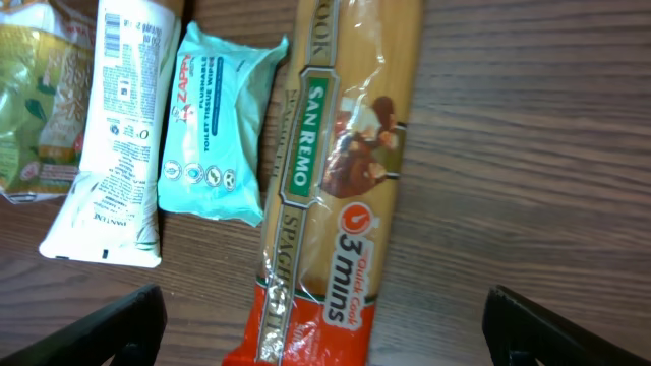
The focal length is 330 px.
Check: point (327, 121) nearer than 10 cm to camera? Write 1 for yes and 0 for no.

0

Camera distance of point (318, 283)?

19.0 cm

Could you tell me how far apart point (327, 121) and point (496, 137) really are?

10.8 cm

